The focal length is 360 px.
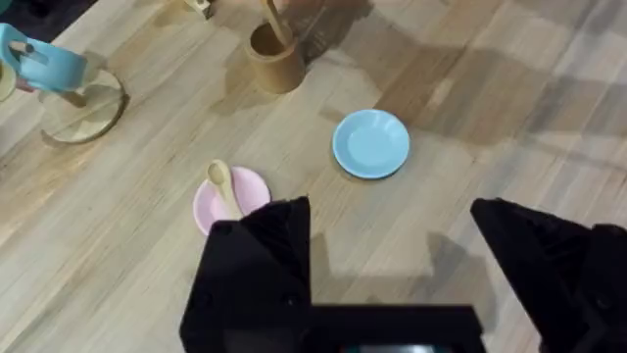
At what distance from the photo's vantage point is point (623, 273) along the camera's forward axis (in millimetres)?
111

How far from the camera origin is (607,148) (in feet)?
1.179

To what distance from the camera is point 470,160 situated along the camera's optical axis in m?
0.368

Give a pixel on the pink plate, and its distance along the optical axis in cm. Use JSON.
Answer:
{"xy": [248, 184], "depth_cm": 37.2}

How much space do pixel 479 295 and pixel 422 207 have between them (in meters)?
0.093

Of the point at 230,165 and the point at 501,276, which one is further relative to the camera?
the point at 230,165

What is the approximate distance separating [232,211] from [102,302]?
0.155m

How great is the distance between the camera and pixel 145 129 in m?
0.415

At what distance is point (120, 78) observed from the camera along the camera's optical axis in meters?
0.443

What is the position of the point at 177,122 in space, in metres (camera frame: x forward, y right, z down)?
(0.414, -0.154, -0.067)

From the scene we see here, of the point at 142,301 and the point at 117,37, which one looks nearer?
the point at 142,301

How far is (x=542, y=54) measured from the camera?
15.86 inches

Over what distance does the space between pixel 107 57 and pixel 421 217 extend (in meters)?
0.431

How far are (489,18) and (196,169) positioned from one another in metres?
0.386

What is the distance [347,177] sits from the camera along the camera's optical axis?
1.222 feet

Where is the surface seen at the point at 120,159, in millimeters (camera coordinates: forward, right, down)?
(404, -215, -23)

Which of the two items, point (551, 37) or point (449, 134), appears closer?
point (449, 134)

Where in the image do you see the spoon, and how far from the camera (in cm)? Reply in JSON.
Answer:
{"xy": [224, 188], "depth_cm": 36.3}

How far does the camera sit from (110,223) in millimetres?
378
